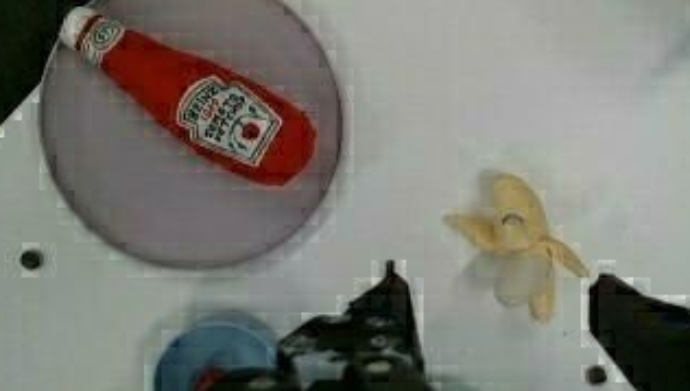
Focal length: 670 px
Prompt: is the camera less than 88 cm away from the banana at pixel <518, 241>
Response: Yes.

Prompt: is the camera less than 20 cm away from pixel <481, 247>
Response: No.

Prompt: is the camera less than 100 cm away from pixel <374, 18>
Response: Yes.

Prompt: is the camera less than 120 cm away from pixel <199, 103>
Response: Yes.

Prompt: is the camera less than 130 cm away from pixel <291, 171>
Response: Yes.

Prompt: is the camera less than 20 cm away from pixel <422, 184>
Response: No.

